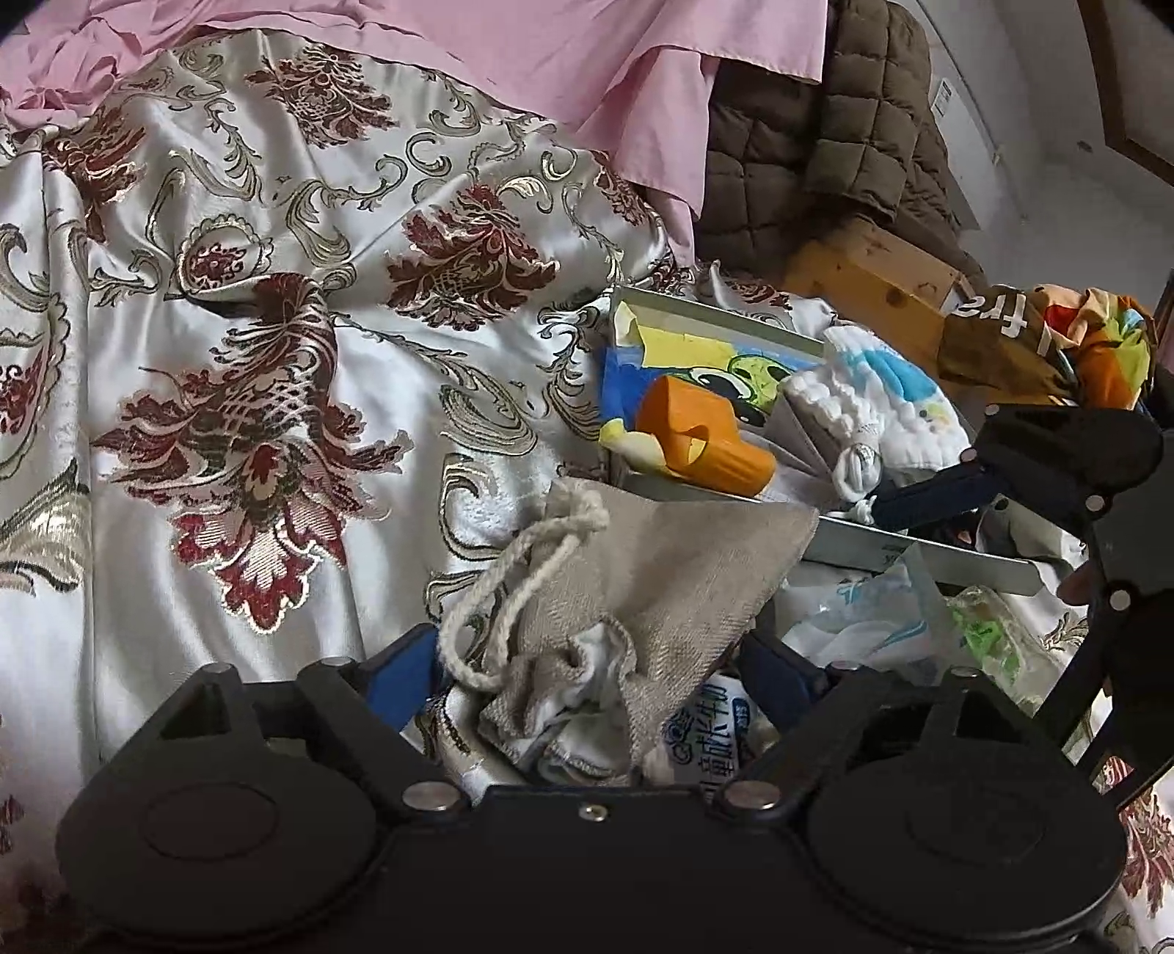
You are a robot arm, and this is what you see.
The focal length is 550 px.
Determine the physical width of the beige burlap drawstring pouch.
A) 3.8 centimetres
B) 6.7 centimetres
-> B
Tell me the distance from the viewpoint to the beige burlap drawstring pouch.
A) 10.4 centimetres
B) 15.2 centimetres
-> B
